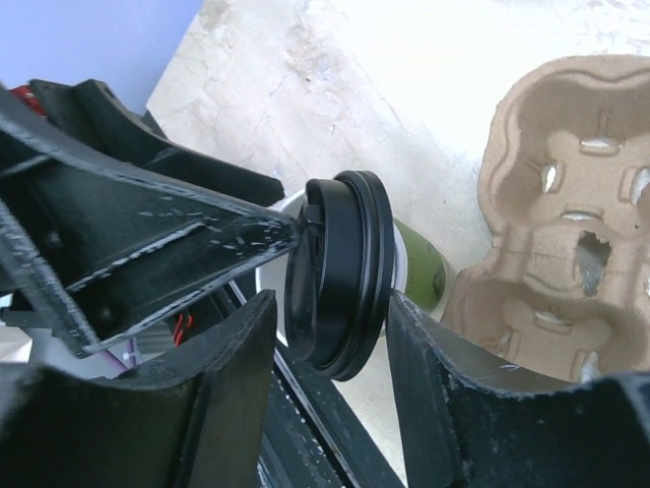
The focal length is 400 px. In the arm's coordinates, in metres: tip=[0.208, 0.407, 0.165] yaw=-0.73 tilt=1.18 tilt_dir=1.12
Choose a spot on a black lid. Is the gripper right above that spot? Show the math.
Black lid: pixel (339, 269)
Spot straight below the gripper: (329, 298)
Gap right in the image ~ 0.010 m
Gap up in the image ~ 0.008 m
Image right, in the arm's axes = (cos(yaw), sin(yaw)) = (cos(-0.73), sin(-0.73)) = (0.745, -0.667)
Image up, in the arm's axes = (-sin(yaw), cos(yaw)) = (0.667, 0.745)
Move = gap right * image right + gap up * image up = 0.010 * (0.745, -0.667) + 0.008 * (0.667, 0.745) = (0.013, -0.001) m
New position = tip + move = (0.208, 0.407) + (0.013, -0.001) = (0.221, 0.406) m
Length of the move = sqrt(0.013**2 + (-0.001)**2) = 0.013 m
Lined up (within 0.02 m)? 0.013 < 0.02, so yes
